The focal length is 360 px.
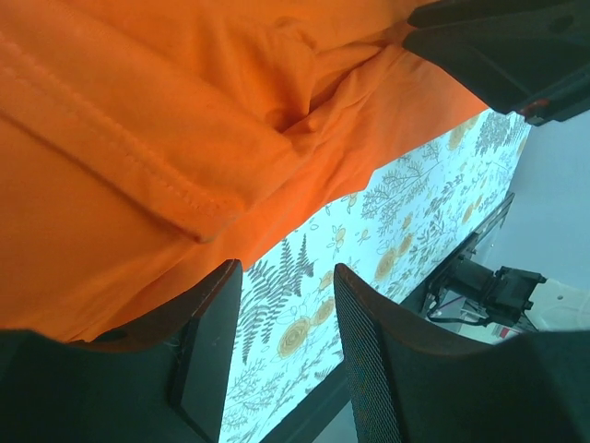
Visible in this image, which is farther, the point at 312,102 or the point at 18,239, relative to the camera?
the point at 312,102

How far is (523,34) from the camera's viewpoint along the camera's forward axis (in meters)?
0.180

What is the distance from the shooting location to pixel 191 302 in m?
0.098

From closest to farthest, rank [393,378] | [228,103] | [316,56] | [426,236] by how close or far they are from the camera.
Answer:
[393,378]
[228,103]
[316,56]
[426,236]

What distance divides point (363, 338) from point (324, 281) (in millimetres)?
230

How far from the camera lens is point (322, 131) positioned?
7.48 inches

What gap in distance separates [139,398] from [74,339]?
10.8 cm

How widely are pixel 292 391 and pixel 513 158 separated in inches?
23.39

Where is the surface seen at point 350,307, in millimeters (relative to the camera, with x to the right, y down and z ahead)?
(18, 23, 102)

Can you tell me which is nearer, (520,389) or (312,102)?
(520,389)

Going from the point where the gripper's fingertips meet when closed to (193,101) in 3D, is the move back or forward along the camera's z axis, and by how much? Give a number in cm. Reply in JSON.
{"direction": "back", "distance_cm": 1.9}

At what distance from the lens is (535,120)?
0.718ft

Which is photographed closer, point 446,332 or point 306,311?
point 446,332

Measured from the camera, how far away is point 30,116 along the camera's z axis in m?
0.106

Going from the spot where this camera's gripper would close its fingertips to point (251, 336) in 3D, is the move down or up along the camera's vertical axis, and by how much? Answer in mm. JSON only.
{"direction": "down", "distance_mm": 64}

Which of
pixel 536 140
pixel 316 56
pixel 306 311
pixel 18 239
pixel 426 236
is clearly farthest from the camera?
pixel 536 140

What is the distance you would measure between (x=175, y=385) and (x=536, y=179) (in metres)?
0.859

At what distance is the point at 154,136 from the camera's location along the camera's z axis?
0.131 m

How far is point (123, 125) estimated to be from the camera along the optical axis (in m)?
0.124

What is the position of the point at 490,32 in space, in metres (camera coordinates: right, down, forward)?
(0.108, -0.102, 0.190)

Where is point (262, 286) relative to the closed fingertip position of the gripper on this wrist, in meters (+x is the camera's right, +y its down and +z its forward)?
(-0.016, 0.025, 0.101)

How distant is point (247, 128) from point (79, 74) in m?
0.062

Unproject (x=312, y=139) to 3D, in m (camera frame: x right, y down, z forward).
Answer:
(0.012, -0.043, 0.183)

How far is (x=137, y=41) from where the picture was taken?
12.0 cm

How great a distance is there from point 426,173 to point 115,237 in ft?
1.090

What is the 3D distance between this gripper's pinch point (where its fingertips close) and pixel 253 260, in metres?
0.061

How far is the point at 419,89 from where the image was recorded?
279 mm
